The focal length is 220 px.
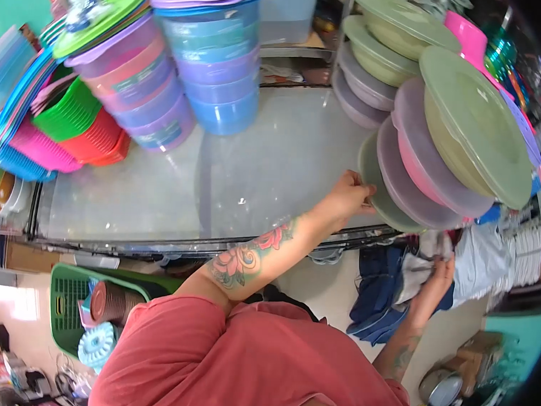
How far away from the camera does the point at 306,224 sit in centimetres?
32.6

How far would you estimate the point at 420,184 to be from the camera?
0.247 meters

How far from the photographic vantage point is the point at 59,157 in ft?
1.115

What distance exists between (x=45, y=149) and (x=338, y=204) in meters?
0.631

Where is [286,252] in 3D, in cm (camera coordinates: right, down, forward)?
(2.5, 7.2, 32.1)

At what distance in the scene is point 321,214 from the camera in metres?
0.328

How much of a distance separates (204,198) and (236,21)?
342mm

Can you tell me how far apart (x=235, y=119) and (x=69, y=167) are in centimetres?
47.3

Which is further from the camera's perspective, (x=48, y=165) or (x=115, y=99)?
(x=48, y=165)

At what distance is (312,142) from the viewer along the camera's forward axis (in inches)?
29.08

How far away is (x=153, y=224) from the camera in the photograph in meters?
0.555

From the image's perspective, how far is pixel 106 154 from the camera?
0.402 meters

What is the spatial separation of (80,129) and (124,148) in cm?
16.4

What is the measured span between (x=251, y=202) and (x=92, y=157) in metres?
0.485

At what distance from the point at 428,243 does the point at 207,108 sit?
1.785ft

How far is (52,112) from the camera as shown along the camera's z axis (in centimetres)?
21.6

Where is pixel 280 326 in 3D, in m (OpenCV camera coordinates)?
(0.020, 0.174, 0.278)

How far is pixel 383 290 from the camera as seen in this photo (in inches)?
44.21

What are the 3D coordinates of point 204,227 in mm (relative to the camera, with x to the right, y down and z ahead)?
(-130, 50, 423)
